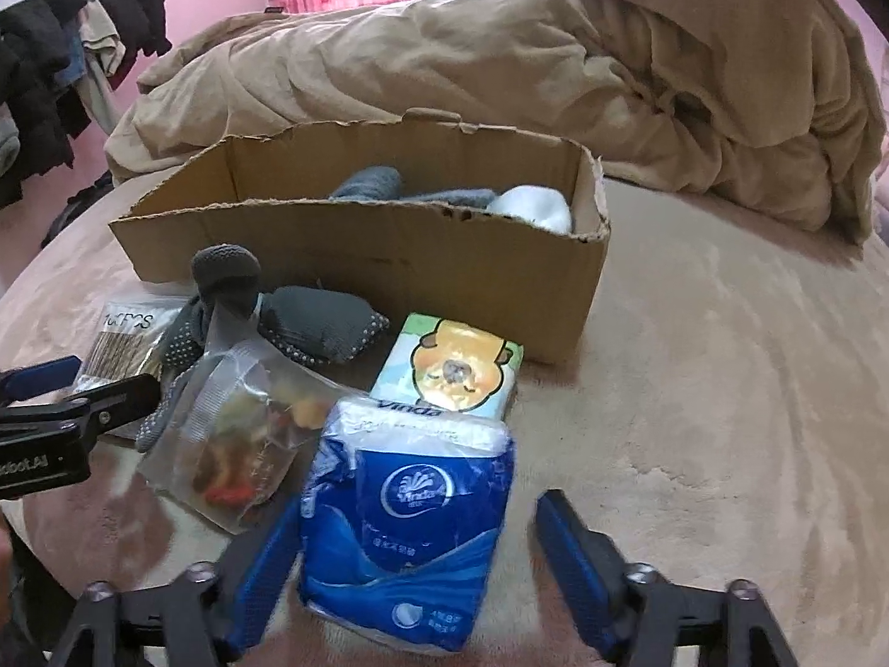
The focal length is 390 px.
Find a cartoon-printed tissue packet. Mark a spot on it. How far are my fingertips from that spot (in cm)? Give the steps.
Where the fingertips would meet: at (423, 499), depth ≈ 12.9 cm
Cartoon-printed tissue packet: at (442, 363), depth ≈ 13.6 cm
Forward = object depth - fingertip depth = 13.6 - 12.9 = 0.7 cm
Right of the fingertips ≈ 0.7 cm
Down from the fingertips ≈ -4.7 cm
Straight-line distance = √(forward² + right² + down²) = √(0.7² + 0.7² + (-4.7)²) = 4.8 cm
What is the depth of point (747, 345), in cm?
16.7
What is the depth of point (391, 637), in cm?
10.3
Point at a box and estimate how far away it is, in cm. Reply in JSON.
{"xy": [508, 278], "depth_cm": 13.1}
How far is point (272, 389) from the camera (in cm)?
12.5
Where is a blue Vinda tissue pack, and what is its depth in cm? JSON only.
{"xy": [403, 502], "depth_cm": 10.2}
